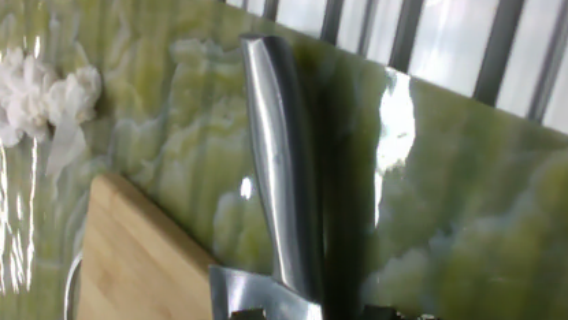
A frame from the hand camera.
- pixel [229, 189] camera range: 33 centimetres
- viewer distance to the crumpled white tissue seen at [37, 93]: 47 centimetres
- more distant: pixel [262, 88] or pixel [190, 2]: pixel [190, 2]
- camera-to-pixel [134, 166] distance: 40 centimetres
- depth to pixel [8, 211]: 58 centimetres
